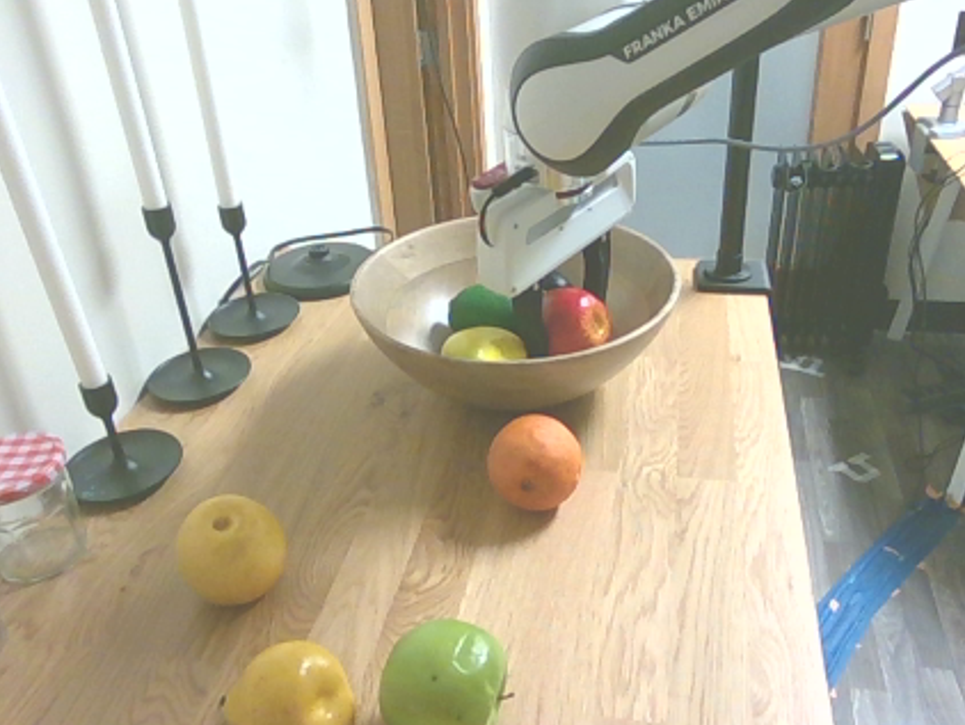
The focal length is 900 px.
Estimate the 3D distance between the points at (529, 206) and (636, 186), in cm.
16.1
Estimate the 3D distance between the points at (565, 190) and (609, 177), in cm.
7.6
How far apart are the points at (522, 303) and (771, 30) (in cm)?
35.5
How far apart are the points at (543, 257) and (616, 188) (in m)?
0.12
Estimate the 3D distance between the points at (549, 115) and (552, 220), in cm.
18.0
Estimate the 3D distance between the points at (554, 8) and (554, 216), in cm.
17.5
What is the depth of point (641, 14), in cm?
55.7
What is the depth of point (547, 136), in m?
0.62
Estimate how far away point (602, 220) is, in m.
0.84
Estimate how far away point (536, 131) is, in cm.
62.4
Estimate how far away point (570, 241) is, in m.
0.81
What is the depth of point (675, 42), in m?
0.55
